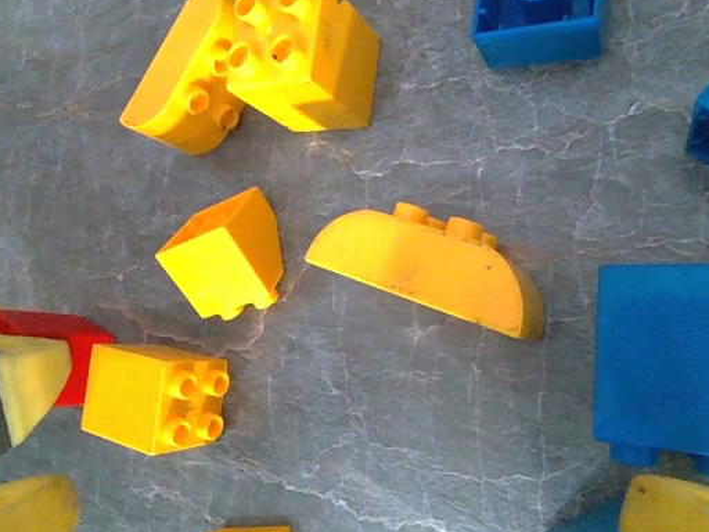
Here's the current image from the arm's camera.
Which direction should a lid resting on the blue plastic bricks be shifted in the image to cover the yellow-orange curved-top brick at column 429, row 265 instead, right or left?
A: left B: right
A
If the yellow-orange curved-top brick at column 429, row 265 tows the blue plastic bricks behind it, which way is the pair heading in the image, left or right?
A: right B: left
B
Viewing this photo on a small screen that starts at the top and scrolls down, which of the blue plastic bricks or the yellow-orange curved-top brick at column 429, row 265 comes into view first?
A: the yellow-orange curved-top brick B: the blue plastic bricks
A
